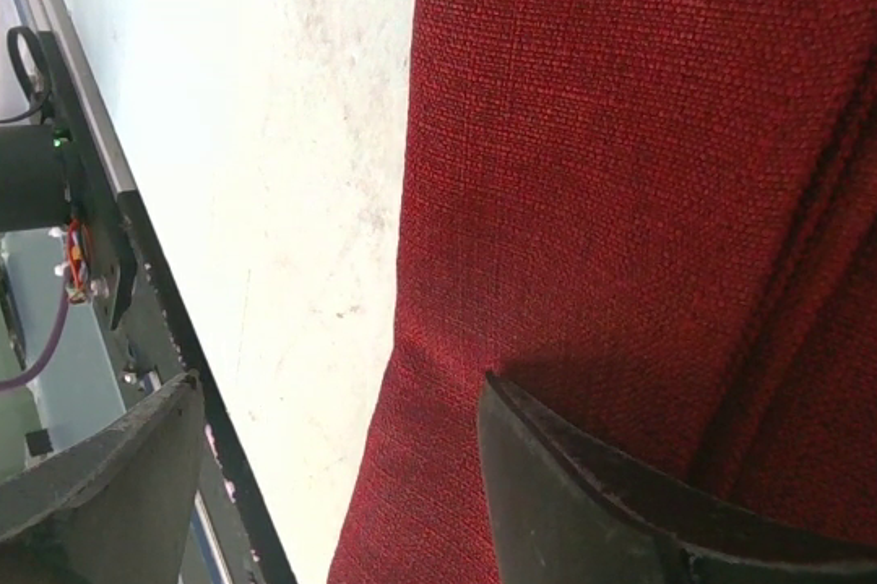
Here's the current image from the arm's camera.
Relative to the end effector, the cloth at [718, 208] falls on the right.
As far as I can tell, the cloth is 0.096 metres from the camera.
